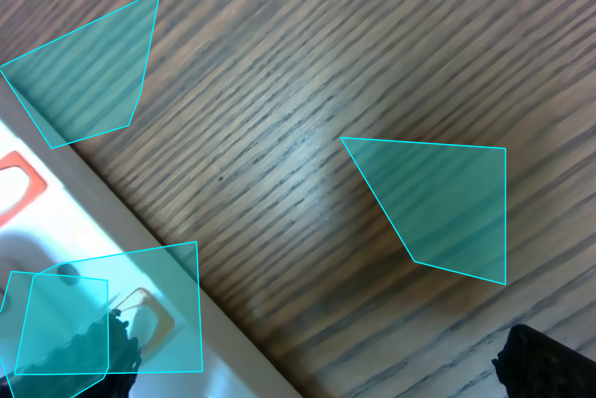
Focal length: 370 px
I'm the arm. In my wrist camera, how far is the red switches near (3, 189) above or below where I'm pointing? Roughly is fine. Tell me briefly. 3 cm up relative to the gripper axis.
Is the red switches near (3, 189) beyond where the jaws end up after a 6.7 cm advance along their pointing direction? No
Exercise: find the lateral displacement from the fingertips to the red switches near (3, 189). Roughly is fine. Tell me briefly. Maybe 9 cm to the left.
